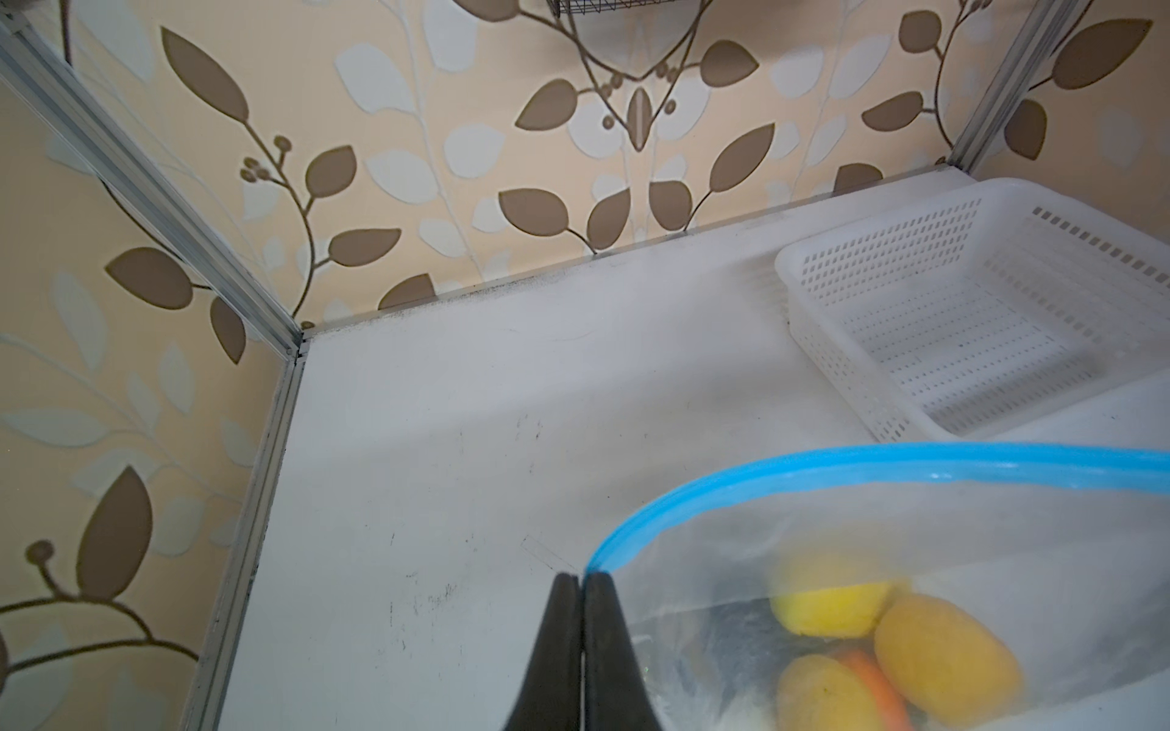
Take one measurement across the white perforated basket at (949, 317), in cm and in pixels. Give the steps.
Actual span ≈ 26.6 cm
Edges: (948, 192), (1025, 426)
Apparent span = sqrt((1025 - 948)^2 + (426 - 192)^2) = 246 px
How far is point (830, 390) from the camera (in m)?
0.48
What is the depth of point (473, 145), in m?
0.54
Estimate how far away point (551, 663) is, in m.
0.07
